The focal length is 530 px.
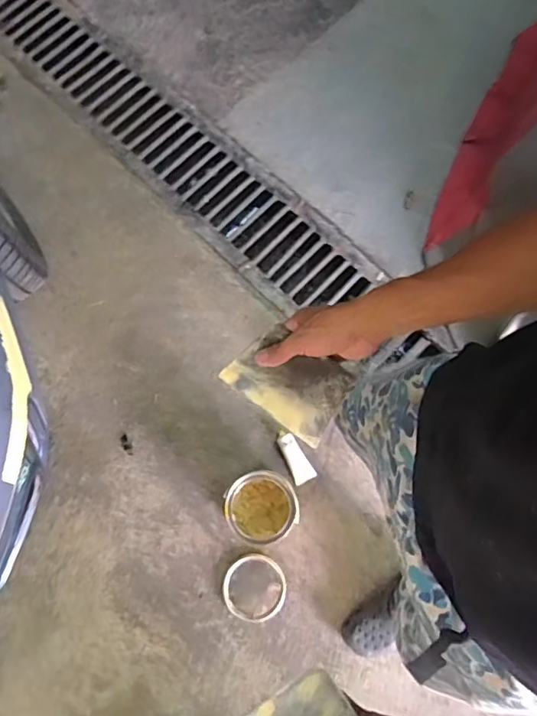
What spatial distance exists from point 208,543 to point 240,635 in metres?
0.222

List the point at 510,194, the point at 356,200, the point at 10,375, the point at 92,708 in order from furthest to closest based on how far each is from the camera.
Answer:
the point at 356,200 > the point at 510,194 > the point at 92,708 > the point at 10,375

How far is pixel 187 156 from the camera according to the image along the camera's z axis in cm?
170.1

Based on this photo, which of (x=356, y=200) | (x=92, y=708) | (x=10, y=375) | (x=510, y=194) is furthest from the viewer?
(x=356, y=200)

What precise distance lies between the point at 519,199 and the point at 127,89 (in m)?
1.279

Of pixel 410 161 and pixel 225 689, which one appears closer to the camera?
pixel 225 689

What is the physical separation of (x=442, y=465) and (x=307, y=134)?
144.9 centimetres

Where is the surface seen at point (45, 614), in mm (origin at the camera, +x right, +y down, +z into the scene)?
(-532, 612, 1274)

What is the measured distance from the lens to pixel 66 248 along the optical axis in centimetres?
153.1

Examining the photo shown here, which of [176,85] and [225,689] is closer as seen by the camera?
[225,689]

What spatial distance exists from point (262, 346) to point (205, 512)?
83.0cm

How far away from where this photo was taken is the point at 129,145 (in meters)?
1.688

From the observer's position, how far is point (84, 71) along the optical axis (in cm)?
181.0

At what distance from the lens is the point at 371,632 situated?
1.248m

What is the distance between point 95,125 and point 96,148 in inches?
5.57

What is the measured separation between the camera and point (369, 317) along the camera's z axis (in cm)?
55.2

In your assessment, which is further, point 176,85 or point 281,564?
point 176,85

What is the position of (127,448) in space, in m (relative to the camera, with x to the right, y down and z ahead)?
(-0.367, 0.236, 1.389)

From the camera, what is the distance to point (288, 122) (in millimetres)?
1753

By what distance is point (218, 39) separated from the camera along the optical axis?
1.807 metres

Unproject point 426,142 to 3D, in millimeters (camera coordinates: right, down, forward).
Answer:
(519, -708, 1756)

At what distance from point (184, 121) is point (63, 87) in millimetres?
438

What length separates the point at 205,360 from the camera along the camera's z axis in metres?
1.470
